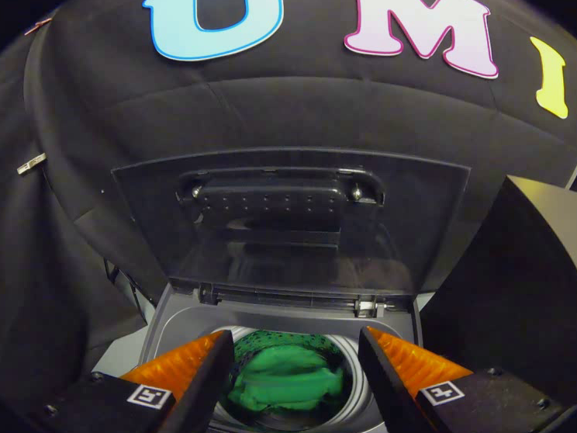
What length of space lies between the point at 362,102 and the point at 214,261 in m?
0.43

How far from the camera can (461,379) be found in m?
0.06

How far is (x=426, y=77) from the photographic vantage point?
0.38 meters

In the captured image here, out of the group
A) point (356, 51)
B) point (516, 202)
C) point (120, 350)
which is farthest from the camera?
point (120, 350)

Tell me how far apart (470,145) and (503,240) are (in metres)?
0.42

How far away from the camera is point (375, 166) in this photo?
185 mm

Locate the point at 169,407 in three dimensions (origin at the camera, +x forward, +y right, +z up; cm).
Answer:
(5.7, -4.4, -7.6)

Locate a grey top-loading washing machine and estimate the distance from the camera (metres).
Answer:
(167, 327), 0.275 metres

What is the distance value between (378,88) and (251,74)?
24.9 centimetres

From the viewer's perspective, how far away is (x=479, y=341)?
0.17m

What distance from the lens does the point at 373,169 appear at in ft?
0.61

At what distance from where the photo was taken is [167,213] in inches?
9.54

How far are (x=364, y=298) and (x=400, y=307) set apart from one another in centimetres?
5.1

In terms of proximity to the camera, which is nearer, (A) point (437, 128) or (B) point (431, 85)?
(B) point (431, 85)

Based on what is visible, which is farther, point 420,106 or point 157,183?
point 420,106

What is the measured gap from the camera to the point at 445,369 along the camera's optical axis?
0.08 metres

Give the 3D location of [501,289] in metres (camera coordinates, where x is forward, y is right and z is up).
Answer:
(0.161, 0.194, -0.072)

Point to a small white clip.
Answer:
(31, 164)

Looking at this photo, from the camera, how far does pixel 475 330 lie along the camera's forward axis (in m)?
0.18
